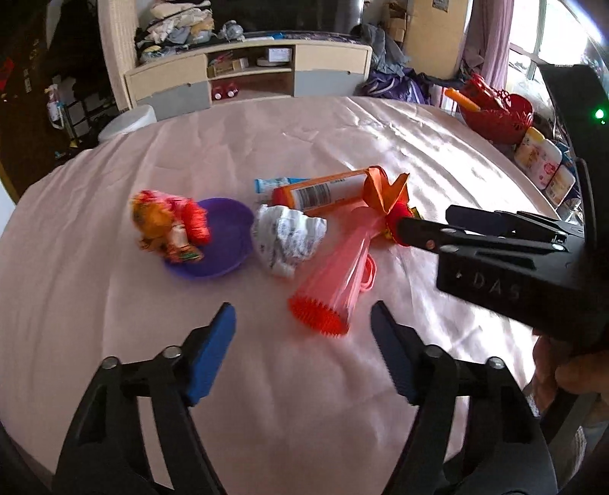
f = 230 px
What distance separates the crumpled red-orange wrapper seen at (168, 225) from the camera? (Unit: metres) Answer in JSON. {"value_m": 0.125}
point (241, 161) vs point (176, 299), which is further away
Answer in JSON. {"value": "point (241, 161)"}
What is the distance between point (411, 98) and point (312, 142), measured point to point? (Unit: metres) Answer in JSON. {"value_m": 1.419}
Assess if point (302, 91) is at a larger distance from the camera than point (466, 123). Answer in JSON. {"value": true}
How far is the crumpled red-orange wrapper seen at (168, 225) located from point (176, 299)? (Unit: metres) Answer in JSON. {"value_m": 0.051}
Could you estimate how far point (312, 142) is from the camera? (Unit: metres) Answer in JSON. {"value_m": 0.268}
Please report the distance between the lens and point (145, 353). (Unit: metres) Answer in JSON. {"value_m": 0.113}
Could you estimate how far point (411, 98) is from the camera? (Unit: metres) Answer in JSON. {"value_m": 1.195}
